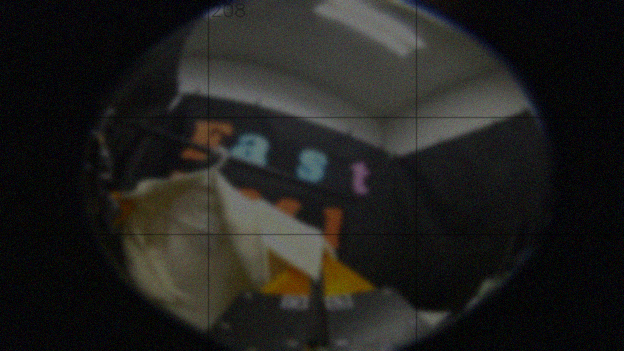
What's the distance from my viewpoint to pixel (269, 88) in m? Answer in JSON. {"answer_m": 1.66}
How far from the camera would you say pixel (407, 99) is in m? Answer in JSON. {"answer_m": 2.07}
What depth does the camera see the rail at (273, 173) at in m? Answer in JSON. {"answer_m": 0.39}
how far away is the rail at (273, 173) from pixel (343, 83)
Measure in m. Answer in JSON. {"answer_m": 2.52}
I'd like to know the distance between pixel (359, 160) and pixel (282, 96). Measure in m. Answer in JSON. {"answer_m": 1.41}
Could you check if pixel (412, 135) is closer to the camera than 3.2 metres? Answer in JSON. {"answer": true}
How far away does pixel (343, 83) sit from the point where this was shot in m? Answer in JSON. {"answer_m": 2.07}
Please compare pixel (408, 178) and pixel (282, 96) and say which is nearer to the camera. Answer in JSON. {"answer": "pixel (408, 178)"}
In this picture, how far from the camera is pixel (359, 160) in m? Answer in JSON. {"answer_m": 1.28}
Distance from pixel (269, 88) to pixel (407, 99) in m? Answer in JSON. {"answer_m": 2.33}
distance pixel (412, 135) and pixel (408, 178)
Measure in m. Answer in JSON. {"answer_m": 1.26}
